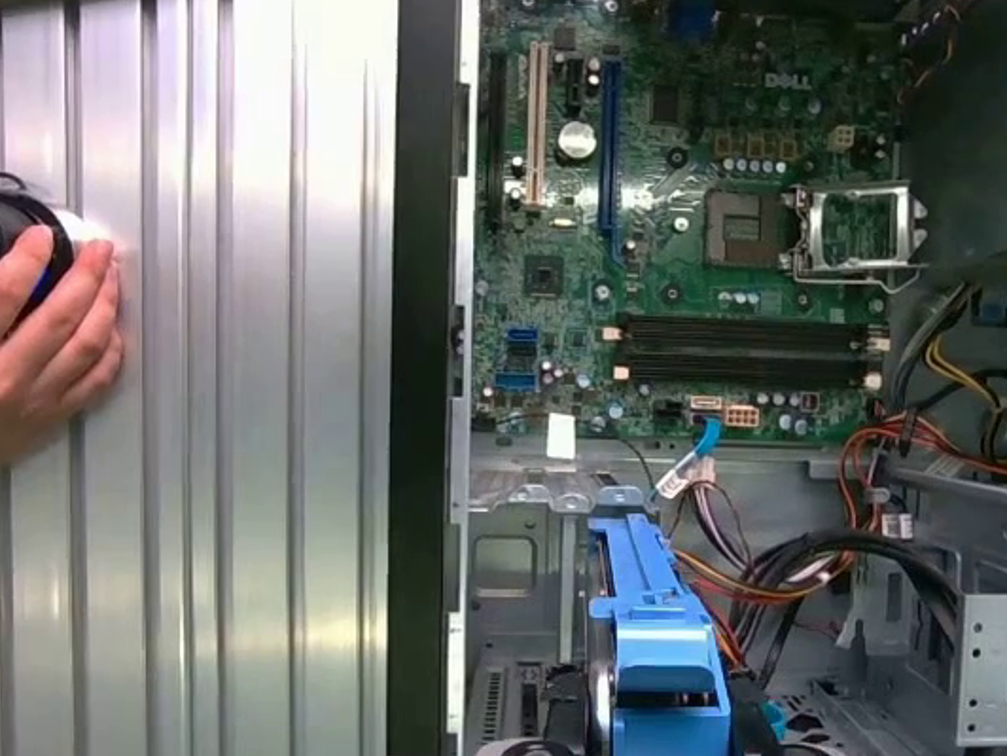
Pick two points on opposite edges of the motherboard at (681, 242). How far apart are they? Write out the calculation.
True size ≈ 22.5 cm
Opposite edges: (672, 433), (692, 28)
Apparent size = sqrt((692 - 672)^2 + (433 - 28)^2) = 405 px
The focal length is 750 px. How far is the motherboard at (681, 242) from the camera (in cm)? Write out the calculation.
Depth = focal length * true size / apparent size = 750 * 22.5 / 405 = 41.7 cm
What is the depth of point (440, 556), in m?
0.258
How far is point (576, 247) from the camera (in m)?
0.413
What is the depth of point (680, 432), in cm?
42.2
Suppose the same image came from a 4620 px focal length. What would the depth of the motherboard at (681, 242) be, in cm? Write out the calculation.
Depth = focal length * true size / apparent size = 4620 * 22.5 / 405 = 256.7 cm
